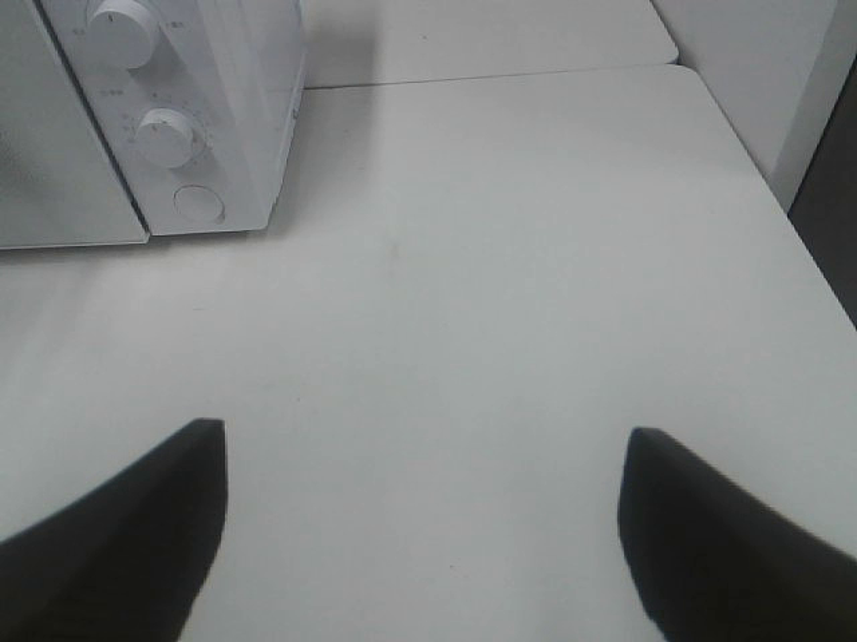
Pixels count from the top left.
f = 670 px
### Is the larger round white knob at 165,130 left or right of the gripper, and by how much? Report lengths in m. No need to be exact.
I'd say 0.17 meters left.

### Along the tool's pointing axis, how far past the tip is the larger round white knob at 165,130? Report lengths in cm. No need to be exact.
Around 35 centimeters to go.

